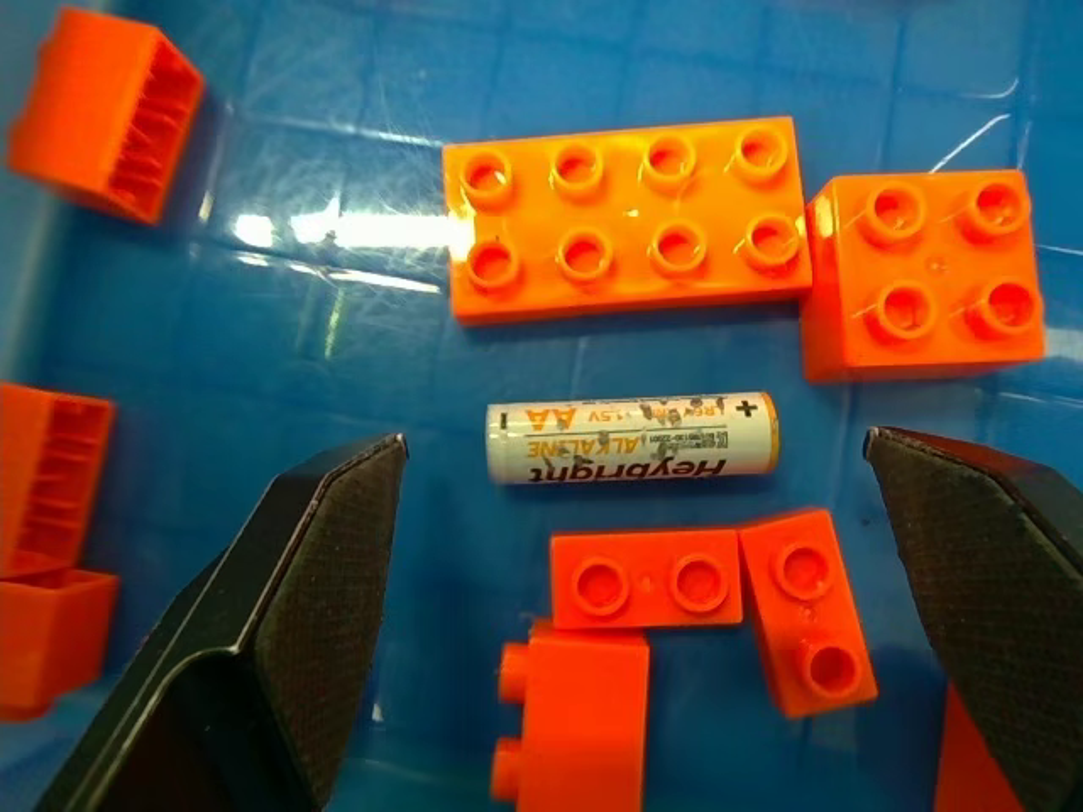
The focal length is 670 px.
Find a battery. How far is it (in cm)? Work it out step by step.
Location: (632, 440)
Endpoints: (486, 446), (778, 432)
Span in pixels = √((778 − 486)² + (446 − 432)²) = 292 px
Actual span ≈ 4.6 cm
Depth = focal length × actual span / span in pixels = 670 × 4.6 / 292 = 10.6 cm
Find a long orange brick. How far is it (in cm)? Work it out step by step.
Location: (625, 219)
Endpoints: (450, 235), (804, 205)
Span in pixels = √((804 − 450)² + (235 − 205)²) = 355 px
Actual span ≈ 6.1 cm
Depth = focal length × actual span / span in pixels = 670 × 6.1 / 355 = 11.5 cm
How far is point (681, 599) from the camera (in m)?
0.104
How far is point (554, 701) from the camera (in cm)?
10.0
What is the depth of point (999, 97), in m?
0.127
